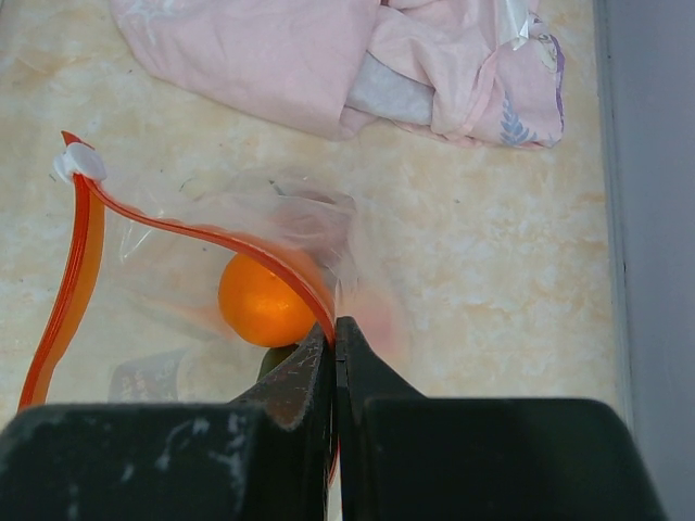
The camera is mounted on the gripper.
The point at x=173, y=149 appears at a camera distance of 0.362 metres.
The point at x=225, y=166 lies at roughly 0.370 metres from the camera.
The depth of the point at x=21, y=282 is 0.330 metres.
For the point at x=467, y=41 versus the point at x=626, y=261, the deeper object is the point at x=626, y=261.
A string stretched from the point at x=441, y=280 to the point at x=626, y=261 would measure 0.216 metres.
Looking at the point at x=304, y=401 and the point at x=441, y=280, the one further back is the point at x=441, y=280.
